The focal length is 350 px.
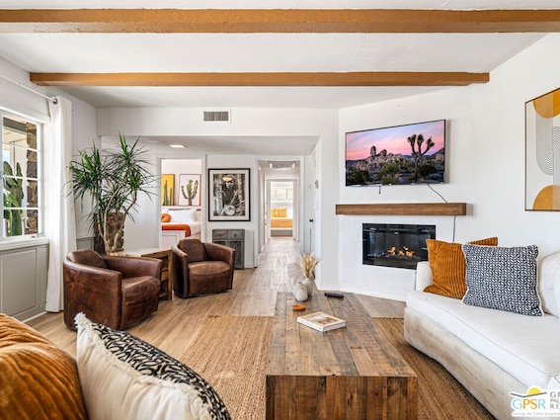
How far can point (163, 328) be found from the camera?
3.35 m

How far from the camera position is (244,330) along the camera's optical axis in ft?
10.7

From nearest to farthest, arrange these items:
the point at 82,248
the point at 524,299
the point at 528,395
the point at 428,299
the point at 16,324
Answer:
the point at 16,324
the point at 528,395
the point at 524,299
the point at 428,299
the point at 82,248

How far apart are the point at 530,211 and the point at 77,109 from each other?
509 centimetres

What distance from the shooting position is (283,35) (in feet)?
8.93

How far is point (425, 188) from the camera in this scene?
4.19 m

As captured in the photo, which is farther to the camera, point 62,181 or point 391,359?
point 62,181

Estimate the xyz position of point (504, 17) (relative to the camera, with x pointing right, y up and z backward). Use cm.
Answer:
(154, 132, -236)

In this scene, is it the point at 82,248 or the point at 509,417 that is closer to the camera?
the point at 509,417

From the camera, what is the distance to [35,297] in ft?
12.0

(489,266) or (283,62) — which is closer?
(489,266)

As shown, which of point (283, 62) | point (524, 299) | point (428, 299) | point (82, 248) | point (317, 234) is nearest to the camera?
point (524, 299)

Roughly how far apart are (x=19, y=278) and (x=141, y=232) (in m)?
3.14

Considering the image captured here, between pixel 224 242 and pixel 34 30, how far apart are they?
4594 millimetres

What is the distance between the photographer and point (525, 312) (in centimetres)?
219

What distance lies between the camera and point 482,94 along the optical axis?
372 cm

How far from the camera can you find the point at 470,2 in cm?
229

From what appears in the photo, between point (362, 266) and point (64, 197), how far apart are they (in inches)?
145

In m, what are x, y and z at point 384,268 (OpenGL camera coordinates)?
(1.35, -0.75, -4.47)

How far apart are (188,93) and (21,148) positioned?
6.02 feet

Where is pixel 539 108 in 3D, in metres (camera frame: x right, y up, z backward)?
(2.14, 0.84, -2.83)

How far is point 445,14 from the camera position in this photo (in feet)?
7.77

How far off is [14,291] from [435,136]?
185 inches
